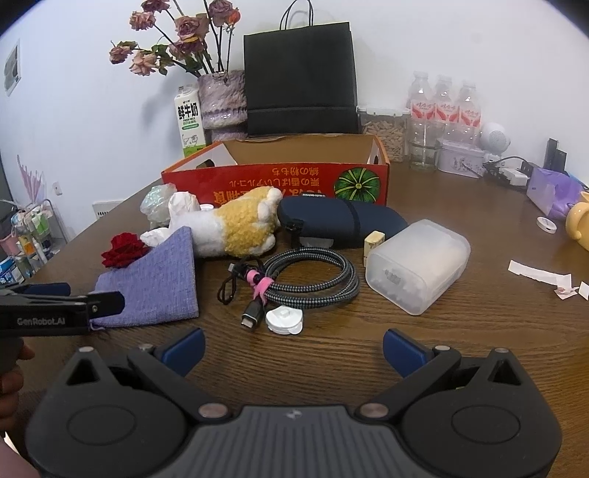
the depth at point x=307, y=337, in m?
0.202 meters
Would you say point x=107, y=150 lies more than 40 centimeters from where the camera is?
yes
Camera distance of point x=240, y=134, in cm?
64.3 centimeters
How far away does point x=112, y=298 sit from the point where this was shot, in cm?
18.3 centimeters
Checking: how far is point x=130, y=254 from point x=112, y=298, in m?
0.115 meters
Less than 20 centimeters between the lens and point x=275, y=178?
no
